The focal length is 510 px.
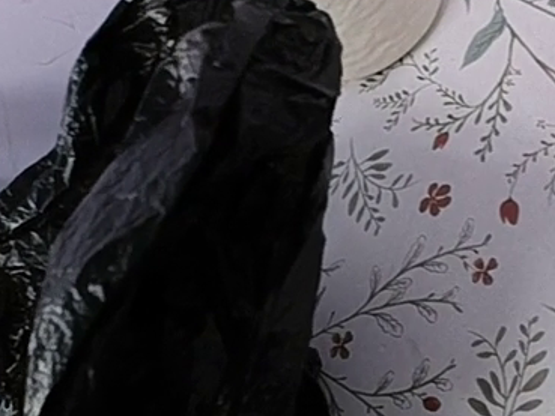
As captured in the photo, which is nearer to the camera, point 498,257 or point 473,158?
point 498,257

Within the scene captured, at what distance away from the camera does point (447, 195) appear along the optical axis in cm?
22.2

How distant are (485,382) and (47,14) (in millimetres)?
577

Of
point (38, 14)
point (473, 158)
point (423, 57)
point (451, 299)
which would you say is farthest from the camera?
point (38, 14)

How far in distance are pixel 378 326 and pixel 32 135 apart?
557 mm

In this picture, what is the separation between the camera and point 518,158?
0.659ft

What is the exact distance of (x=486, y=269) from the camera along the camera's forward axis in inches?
7.56

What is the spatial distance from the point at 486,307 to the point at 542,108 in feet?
0.291

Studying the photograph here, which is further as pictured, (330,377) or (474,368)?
(330,377)

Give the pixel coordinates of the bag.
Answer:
(178, 304)

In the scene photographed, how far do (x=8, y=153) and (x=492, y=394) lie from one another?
646 mm

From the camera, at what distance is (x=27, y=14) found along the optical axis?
522 mm

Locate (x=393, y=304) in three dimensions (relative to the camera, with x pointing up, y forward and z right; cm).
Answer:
(-4.2, 21.9, 5.1)

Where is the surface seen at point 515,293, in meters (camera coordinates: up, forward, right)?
(-0.031, 0.178, 0.090)

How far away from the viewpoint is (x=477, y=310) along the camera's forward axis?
0.615ft

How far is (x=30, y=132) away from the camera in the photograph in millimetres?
612

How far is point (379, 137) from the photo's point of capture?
272 millimetres

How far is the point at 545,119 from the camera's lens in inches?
7.79
